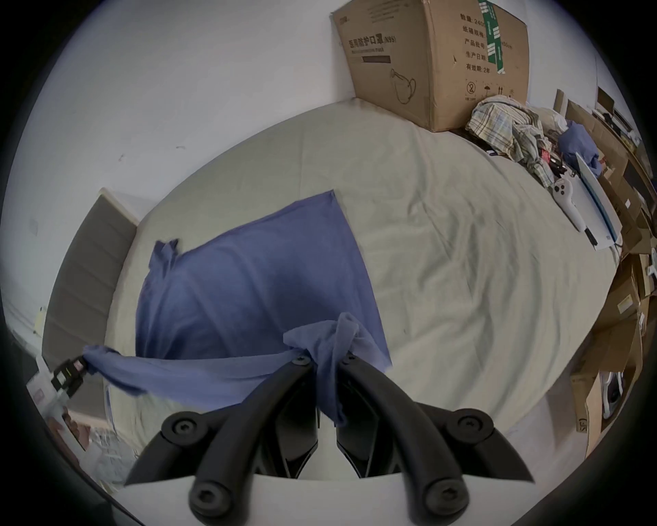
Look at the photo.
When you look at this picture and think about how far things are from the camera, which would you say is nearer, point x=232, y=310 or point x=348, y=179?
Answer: Point x=232, y=310.
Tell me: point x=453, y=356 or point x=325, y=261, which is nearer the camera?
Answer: Point x=453, y=356.
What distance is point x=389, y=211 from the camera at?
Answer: Around 314 mm.
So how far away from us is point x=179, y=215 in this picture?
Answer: Around 575 mm.
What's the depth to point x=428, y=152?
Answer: Around 373 mm.
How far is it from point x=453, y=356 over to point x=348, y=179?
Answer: Around 364 mm.
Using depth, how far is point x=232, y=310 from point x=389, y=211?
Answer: Around 315 mm.
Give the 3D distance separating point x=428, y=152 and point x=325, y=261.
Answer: Around 363 mm.
